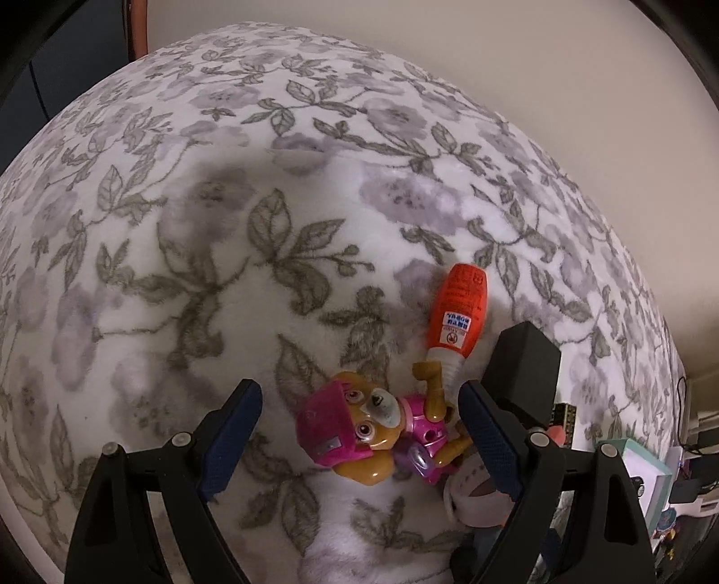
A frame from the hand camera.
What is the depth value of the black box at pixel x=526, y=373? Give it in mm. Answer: 119 millimeters
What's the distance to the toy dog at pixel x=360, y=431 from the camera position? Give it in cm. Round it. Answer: 9 centimeters
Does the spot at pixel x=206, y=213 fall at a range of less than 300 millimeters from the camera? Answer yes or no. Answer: Yes
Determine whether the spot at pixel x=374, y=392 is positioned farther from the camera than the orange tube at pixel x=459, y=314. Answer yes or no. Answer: No
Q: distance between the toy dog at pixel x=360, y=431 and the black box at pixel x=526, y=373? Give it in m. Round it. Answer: 0.09 meters
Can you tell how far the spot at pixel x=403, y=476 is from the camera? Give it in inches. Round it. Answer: 5 inches
